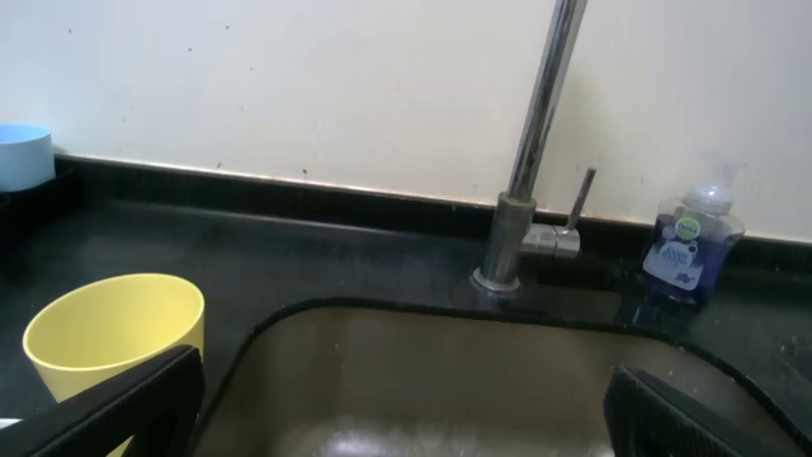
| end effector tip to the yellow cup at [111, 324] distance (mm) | 234 |
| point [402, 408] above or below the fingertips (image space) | below |
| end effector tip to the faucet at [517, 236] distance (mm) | 336 |
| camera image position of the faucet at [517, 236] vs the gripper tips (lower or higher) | higher |
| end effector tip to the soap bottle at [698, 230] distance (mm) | 448 |
